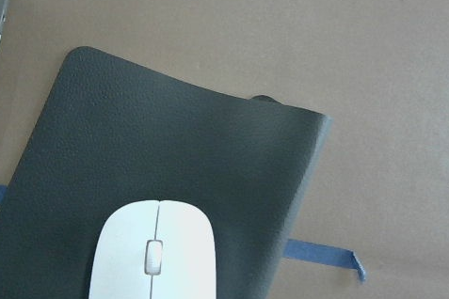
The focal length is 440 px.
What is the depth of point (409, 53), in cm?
27.0
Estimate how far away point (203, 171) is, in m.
0.236
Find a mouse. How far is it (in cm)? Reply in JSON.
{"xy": [152, 295], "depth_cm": 20.1}
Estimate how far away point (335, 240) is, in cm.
23.9
